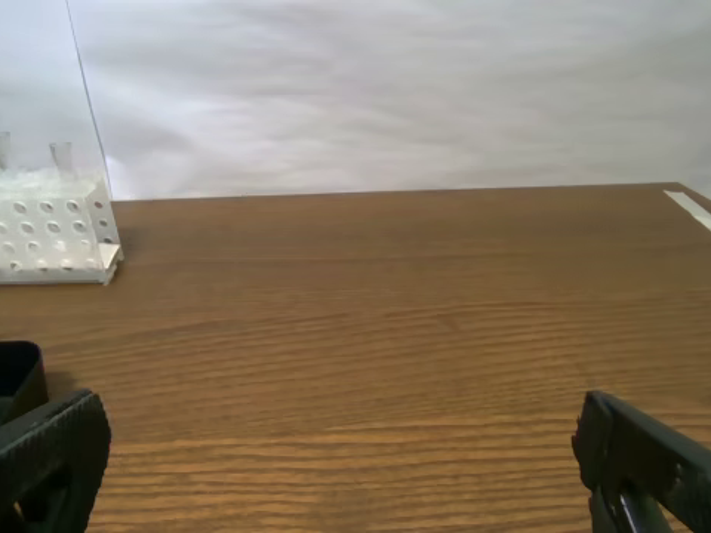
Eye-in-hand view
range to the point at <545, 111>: 61.0cm
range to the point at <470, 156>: 62.8cm
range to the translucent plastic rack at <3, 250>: 41.1cm
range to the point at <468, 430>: 30.9cm
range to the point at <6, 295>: 41.7cm
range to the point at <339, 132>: 58.9cm
